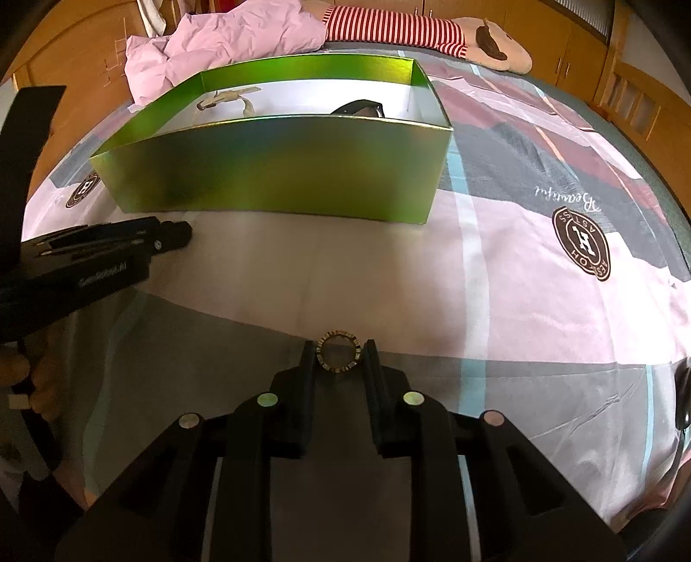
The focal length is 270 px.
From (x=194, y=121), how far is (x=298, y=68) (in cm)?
14.7

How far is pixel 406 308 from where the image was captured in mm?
138

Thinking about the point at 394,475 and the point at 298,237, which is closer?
the point at 394,475

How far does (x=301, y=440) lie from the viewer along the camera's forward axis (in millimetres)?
64

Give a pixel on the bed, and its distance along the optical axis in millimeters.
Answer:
[539, 302], 138 millimeters

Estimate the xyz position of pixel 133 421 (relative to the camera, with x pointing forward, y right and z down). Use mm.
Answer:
(100, -118, 80)

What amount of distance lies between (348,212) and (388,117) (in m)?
0.191

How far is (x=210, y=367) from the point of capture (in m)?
0.121

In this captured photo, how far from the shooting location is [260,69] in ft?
0.769

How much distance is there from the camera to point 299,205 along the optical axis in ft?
0.551

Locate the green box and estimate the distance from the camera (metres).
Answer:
(276, 172), 0.145 metres

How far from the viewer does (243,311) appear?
0.454 feet

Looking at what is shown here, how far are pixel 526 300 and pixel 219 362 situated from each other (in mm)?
184

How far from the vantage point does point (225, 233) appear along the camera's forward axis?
0.552 feet

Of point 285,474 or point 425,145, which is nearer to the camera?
point 285,474

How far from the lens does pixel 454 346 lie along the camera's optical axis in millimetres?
127

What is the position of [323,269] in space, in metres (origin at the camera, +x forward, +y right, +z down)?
(0.152, -0.011, -0.006)

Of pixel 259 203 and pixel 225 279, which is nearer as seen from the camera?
pixel 225 279

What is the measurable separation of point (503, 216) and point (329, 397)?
0.588 ft

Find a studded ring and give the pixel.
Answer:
[339, 351]
